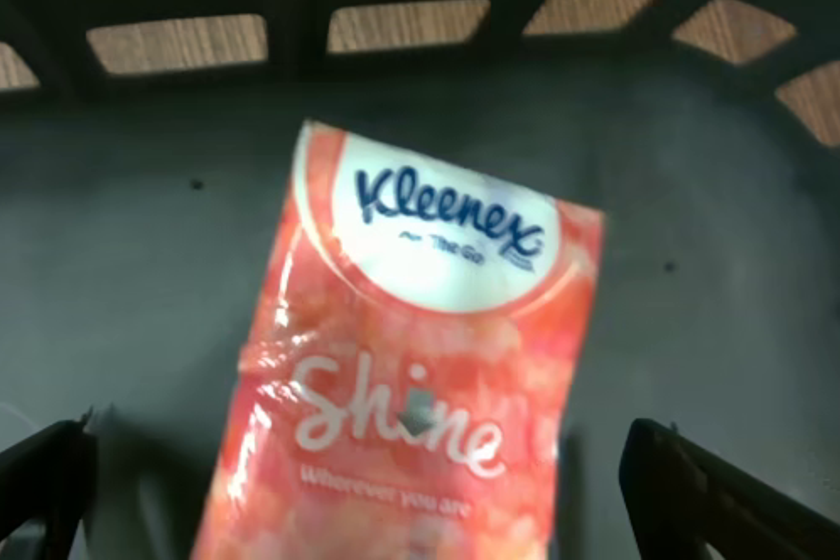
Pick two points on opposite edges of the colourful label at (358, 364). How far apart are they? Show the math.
True span ≈ 4.9 cm
Edge pixels: (249, 339), (561, 411)
Span in pixels = √((561 - 249)² + (411 - 339)²) = 320 px
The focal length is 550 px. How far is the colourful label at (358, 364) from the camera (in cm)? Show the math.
Distance = focal length × true span / span in pixels = 550 × 4.9 / 320 = 8.4 cm
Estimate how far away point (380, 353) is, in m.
0.081
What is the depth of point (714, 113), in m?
0.122
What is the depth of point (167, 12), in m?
0.083
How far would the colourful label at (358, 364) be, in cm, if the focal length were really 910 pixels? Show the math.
Distance = focal length × true span / span in pixels = 910 × 4.9 / 320 = 13.9 cm
